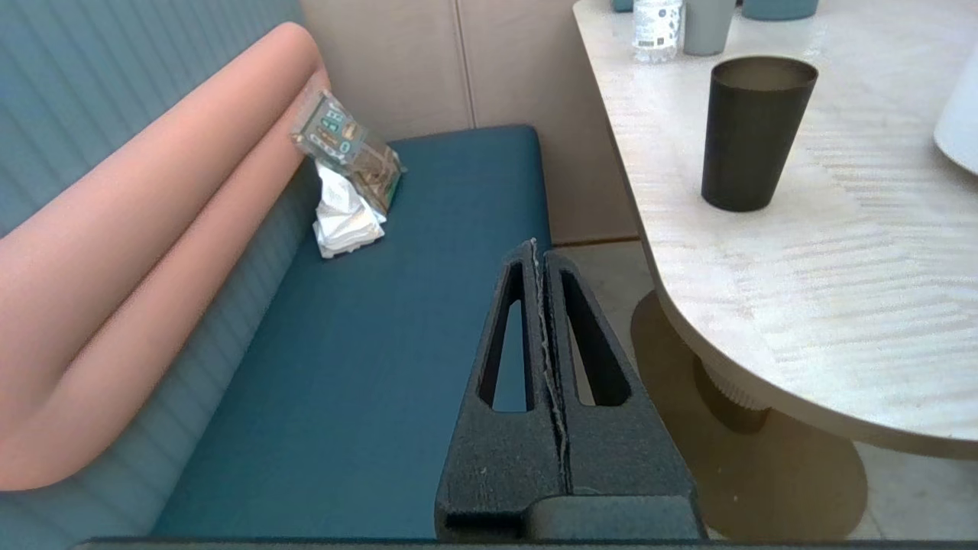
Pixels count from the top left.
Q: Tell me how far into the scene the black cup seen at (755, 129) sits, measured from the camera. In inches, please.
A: Roughly 15.7 in.
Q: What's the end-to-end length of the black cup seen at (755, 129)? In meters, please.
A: I'd put the black cup seen at (755, 129) at 0.133 m.
